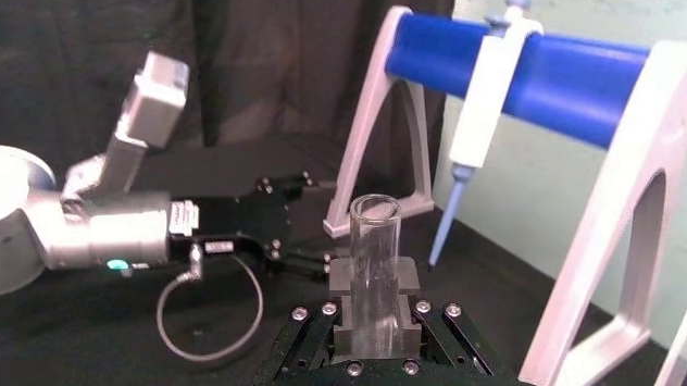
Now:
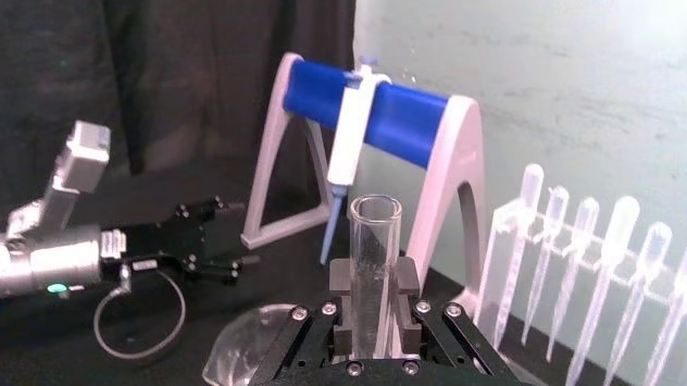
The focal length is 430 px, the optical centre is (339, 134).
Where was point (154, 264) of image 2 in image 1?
[230, 247]
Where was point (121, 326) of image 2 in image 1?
[188, 319]
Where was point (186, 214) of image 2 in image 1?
[269, 190]
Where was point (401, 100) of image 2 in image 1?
[564, 55]
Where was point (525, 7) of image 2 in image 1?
out of view
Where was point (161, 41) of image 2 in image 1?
[244, 2]
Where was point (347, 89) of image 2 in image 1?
[487, 38]
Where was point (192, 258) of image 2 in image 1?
[276, 244]
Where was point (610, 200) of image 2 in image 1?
out of view
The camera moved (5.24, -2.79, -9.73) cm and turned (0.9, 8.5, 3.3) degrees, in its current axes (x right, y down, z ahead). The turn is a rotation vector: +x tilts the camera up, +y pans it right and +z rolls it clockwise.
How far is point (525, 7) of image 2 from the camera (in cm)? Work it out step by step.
In image 1: out of view, so can't triangulate
Depth ≈ 71.3 cm
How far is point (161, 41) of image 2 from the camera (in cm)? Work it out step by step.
In image 1: (244, 2)
Lens distortion: small
Corrected for the turn = (244, 2) rotated by (-0.9, -8.5, -3.3) degrees = (167, 11)
Parallax in y = 11 - 41 = -30 px
Pixels from centre = 11 - 134 = -123 px
Depth = (focal length × move down - pixels from centre × move ahead) / parallax = (430 × (-2.79) - (-123) × (-9.73)) / (-30) = (-1199.7 - 1196.79) / (-30) = -2396.49 / (-30) = 79.9 cm
